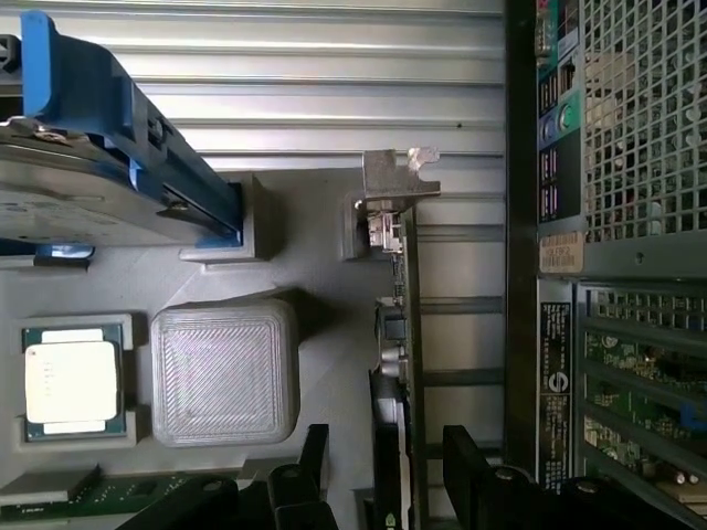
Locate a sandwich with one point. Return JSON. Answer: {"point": null}
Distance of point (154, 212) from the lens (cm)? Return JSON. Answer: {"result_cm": 13.3}
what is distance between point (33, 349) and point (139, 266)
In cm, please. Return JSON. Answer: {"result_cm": 5.9}
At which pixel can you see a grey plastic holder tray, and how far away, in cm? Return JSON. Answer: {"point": [322, 255], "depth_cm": 22.6}
